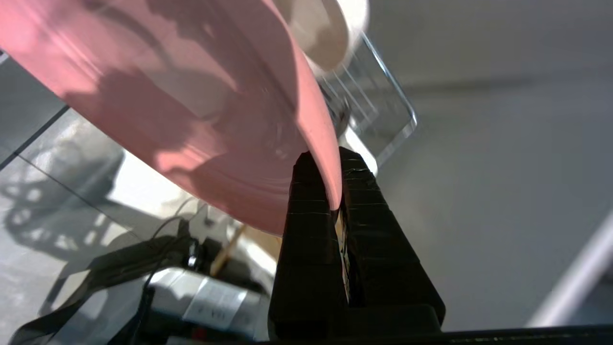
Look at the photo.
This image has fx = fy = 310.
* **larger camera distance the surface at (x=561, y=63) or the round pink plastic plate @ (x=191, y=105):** surface at (x=561, y=63)
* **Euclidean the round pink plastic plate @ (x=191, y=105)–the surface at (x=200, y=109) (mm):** 7
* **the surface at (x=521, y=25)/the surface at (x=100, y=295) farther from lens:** surface at (x=100, y=295)
